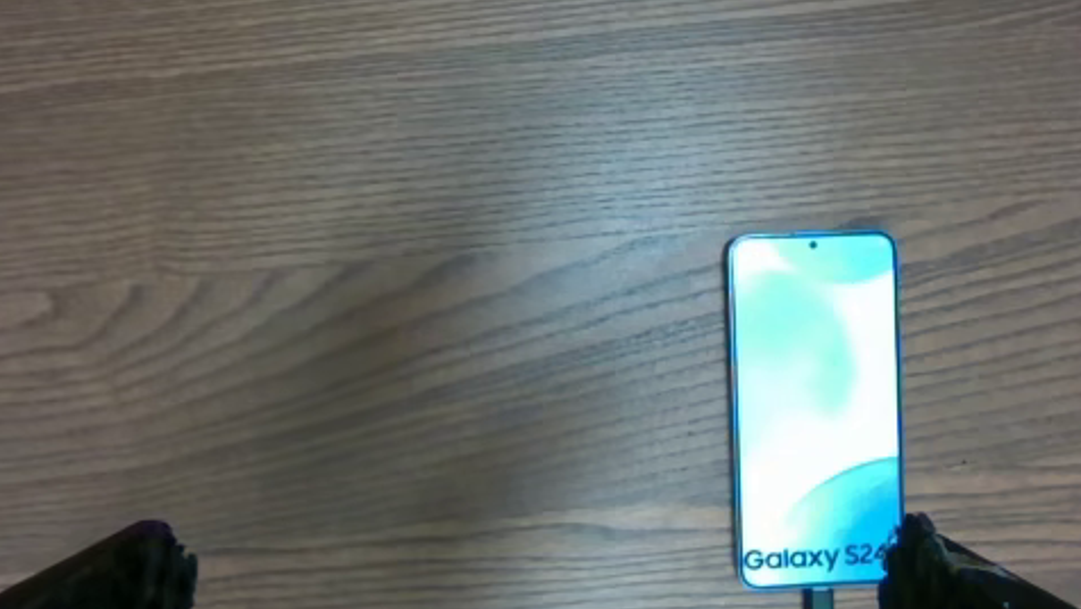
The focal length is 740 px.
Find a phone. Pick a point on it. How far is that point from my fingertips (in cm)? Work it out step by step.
Where the fingertips would meet: pixel (537, 564), depth ≈ 9.5 cm
Phone: pixel (811, 280), depth ≈ 32.5 cm
Forward = object depth - fingertip depth = 32.5 - 9.5 = 23.0 cm
Right of the fingertips ≈ 11.9 cm
Down from the fingertips ≈ -4.4 cm
Distance = √(forward² + right² + down²) = √(23.0² + 11.9² + (-4.4)²) = 26.3 cm
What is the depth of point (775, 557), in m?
0.328
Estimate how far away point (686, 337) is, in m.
0.333
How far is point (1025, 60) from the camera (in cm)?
33.5
